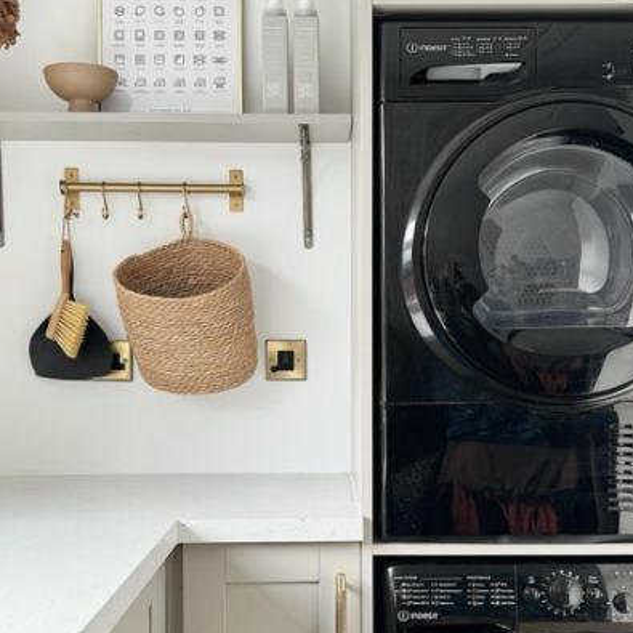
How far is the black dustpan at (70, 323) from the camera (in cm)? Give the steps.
Opposite edges: (61, 245), (112, 371)
Physical span across the view ≈ 30.2 cm
Apparent span = √((112 − 61)² + (371 − 245)²) = 136 px
Focal length ≈ 1000 px
Depth = focal length × physical span / apparent span = 1000 × 30.2 / 136 = 222.1 cm
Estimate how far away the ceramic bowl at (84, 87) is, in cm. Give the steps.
Opposite edges: (44, 79), (117, 79)
Physical span across the view ≈ 15.2 cm
Apparent span = 117 − 44 = 73 px
Depth = focal length × physical span / apparent span = 1000 × 15.2 / 73 = 208.2 cm
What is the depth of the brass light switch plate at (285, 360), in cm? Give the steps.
Opposite edges: (264, 360), (307, 360)
Physical span across the view ≈ 9.7 cm
Apparent span = 307 − 264 = 43 px
Depth = focal length × physical span / apparent span = 1000 × 9.7 / 43 = 225.6 cm
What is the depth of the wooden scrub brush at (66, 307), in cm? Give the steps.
Opposite edges: (69, 216), (50, 341)
Physical span across the view ≈ 27.7 cm
Apparent span = √((69 − 50)² + (341 − 216)²) = 126 px
Depth = focal length × physical span / apparent span = 1000 × 27.7 / 126 = 219.8 cm
